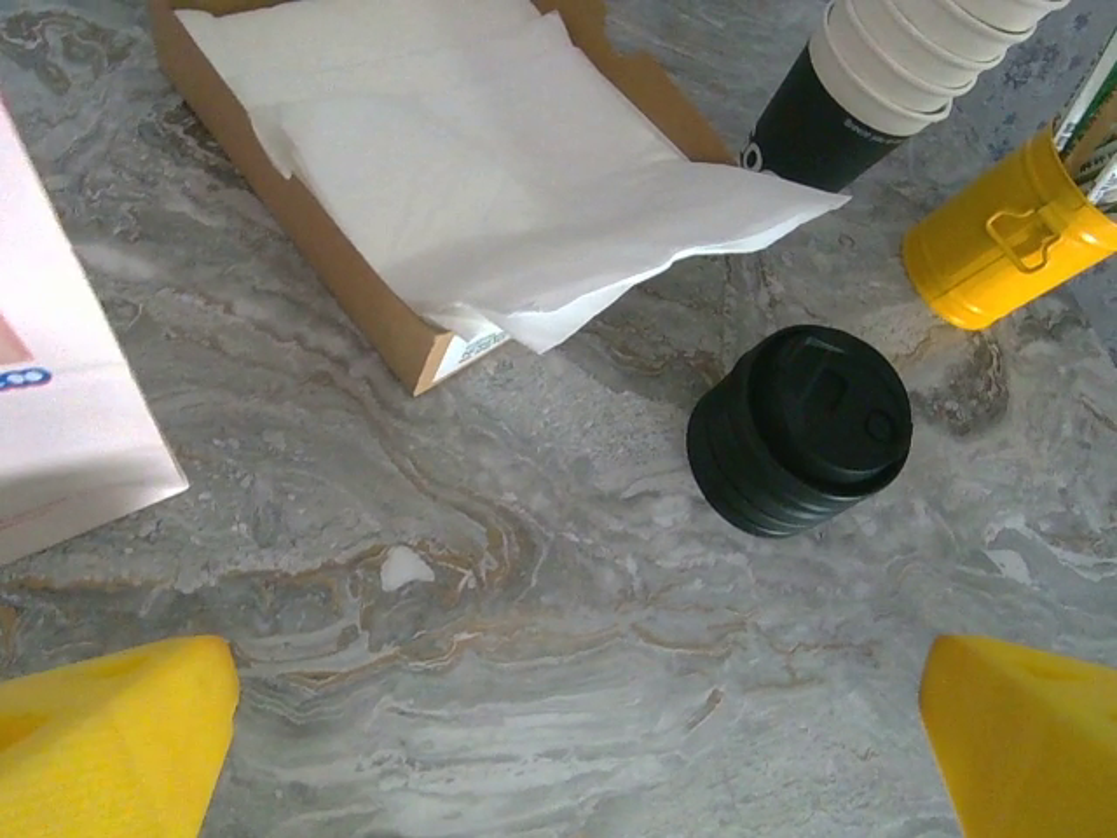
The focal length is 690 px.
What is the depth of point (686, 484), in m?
0.35
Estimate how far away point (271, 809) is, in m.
0.23
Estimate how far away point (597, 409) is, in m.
0.35
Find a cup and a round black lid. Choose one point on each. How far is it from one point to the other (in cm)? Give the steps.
Cup: at (910, 48), depth: about 33.1 cm
Round black lid: at (828, 397), depth: about 31.8 cm
Offset in the image plane: about 17.7 cm
Depth offset = 33.1 - 31.8 = 1.3 cm
Total distance = sqrt(offset in the image plane^2 + depth offset^2) = sqrt(17.7^2 + 1.3^2) = 17.7 cm
